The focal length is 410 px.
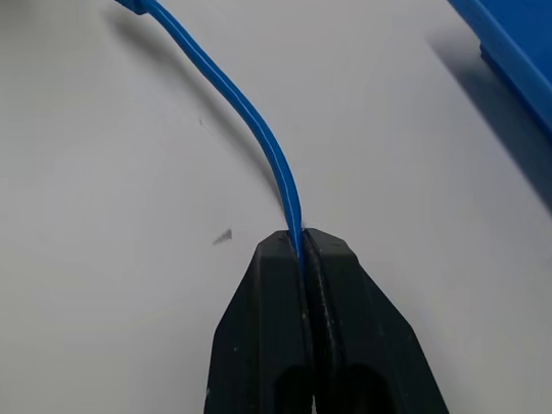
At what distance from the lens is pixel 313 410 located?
0.308 feet

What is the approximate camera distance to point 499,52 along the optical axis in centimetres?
14.0

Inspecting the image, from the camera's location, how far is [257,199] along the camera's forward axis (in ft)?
0.426

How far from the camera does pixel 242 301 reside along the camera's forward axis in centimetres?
7.1

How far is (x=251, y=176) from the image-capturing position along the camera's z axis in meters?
0.134

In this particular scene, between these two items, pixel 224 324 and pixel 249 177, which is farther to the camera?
pixel 249 177

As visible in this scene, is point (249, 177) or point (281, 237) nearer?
point (281, 237)

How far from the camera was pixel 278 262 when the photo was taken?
76 mm

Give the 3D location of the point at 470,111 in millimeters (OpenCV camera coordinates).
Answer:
(79, -39, 167)

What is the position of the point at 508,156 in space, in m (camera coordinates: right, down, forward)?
(0.089, -0.019, 0.157)

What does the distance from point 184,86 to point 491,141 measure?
121mm

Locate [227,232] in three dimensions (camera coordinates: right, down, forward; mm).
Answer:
(-15, 8, 125)

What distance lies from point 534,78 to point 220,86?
3.96 inches

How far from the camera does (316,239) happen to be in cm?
8.9

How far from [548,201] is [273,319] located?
0.132 meters

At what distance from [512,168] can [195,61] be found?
0.123 meters

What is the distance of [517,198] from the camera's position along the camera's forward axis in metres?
0.149

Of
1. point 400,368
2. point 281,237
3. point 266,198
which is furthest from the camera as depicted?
point 266,198

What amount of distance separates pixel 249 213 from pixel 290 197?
0.069 feet

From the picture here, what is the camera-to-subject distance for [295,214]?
4.24 inches

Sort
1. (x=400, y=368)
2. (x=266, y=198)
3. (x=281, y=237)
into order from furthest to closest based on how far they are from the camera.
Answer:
(x=266, y=198)
(x=281, y=237)
(x=400, y=368)

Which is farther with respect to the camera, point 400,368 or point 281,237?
point 281,237

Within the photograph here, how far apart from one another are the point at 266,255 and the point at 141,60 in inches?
4.45
